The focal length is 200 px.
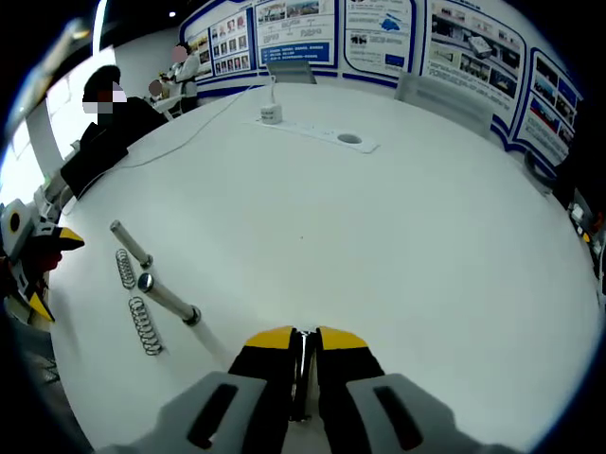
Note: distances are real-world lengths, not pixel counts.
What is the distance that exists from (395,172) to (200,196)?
0.251 m

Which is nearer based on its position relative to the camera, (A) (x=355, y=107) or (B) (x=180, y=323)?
(B) (x=180, y=323)

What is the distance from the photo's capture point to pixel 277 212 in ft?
0.628

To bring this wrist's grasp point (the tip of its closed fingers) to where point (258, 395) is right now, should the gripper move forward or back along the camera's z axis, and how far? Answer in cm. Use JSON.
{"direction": "back", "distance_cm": 7.9}

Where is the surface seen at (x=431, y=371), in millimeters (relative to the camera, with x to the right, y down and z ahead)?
(87, 96, 94)

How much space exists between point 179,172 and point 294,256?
242 mm

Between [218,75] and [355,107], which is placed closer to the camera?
[355,107]

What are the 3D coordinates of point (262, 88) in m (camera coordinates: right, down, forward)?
(-0.205, -0.682, 0.736)

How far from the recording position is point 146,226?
185 millimetres

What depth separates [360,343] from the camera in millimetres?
82

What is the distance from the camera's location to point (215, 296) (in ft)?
0.446

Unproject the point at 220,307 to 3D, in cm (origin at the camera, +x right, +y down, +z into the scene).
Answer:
(-6.4, 5.4, 13.0)

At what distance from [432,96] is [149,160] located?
3.118 ft

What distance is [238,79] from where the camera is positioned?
90.01 inches

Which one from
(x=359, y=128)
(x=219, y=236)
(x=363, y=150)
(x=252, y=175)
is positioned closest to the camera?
(x=219, y=236)

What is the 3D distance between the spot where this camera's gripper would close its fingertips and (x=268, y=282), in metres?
0.046

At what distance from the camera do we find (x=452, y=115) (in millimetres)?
526

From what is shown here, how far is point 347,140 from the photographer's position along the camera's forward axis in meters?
0.301

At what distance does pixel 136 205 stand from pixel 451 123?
0.910 m

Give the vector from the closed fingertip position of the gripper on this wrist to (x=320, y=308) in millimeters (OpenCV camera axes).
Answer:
(6, -10, 6)

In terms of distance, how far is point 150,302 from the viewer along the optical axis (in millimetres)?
127

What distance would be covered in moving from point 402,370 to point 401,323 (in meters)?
0.035

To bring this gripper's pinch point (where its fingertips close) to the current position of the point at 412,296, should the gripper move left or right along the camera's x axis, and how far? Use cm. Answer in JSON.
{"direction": "right", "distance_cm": 7.7}

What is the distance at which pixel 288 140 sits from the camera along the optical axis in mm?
300

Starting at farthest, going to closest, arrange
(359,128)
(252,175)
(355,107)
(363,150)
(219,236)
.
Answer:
(355,107) → (359,128) → (363,150) → (252,175) → (219,236)

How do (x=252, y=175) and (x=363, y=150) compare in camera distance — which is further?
(x=363, y=150)
